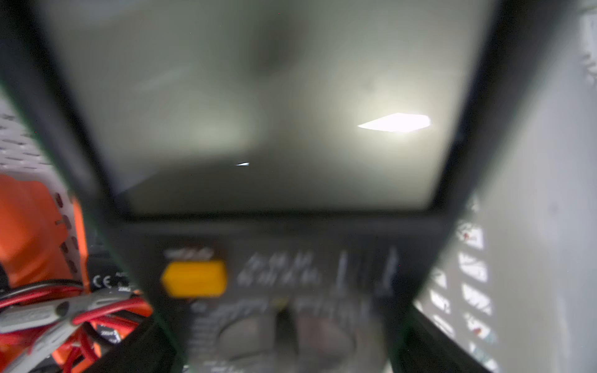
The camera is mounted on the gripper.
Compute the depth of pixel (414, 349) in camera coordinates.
approximately 7.3 centimeters
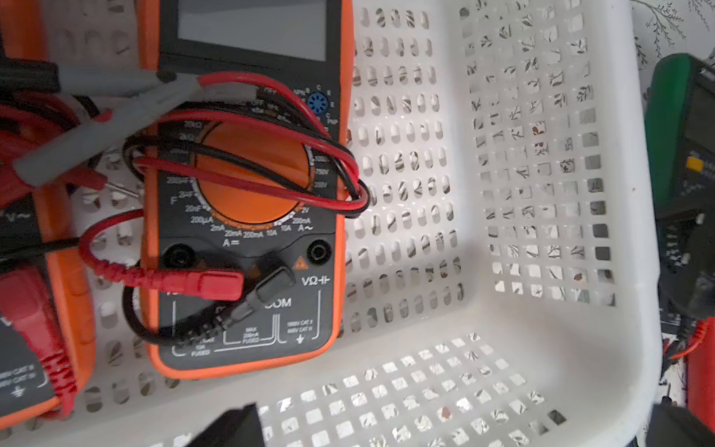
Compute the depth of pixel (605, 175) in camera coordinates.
approximately 17.2 centimeters
